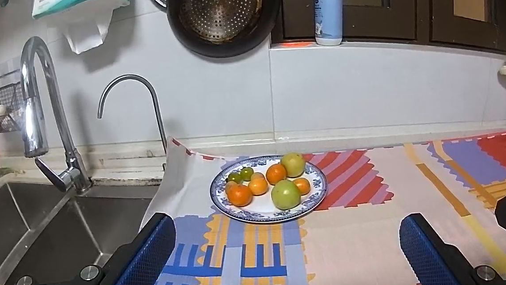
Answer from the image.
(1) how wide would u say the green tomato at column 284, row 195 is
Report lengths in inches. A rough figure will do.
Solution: 2 in.
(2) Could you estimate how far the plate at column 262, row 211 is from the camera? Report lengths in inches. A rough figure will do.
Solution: 17 in.
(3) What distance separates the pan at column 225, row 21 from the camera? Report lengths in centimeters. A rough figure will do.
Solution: 47 cm.
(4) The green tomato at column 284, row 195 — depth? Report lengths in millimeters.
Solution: 433 mm.
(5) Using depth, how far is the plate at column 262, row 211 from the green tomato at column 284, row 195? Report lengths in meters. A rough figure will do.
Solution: 0.05 m.
